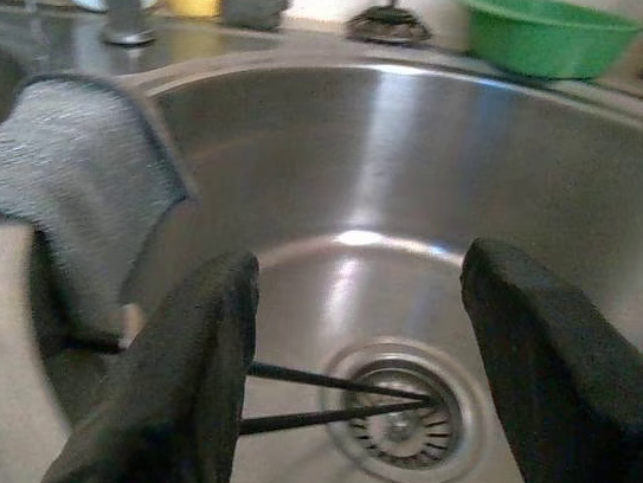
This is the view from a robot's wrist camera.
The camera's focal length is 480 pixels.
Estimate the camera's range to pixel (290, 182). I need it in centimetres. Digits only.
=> 37.9
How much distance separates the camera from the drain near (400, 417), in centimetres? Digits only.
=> 36.8
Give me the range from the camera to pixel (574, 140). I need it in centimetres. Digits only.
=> 35.8
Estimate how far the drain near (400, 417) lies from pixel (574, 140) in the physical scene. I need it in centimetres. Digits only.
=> 24.6
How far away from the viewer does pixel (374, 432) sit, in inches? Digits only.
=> 14.1
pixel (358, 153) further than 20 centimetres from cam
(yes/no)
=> Yes
